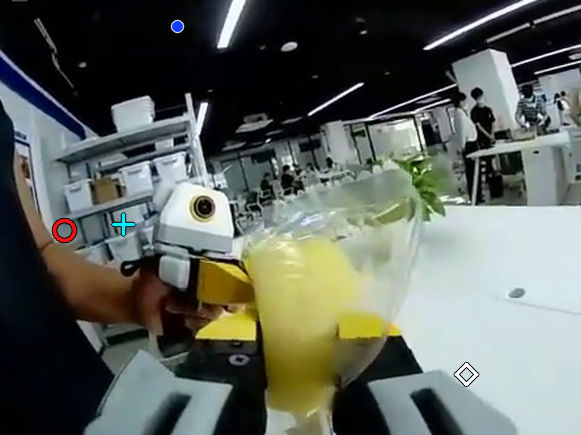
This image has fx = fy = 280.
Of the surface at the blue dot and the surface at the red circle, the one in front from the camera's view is the surface at the red circle.
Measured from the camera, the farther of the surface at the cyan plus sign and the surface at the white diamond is the surface at the cyan plus sign.
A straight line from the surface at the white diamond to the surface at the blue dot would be 314 cm long.
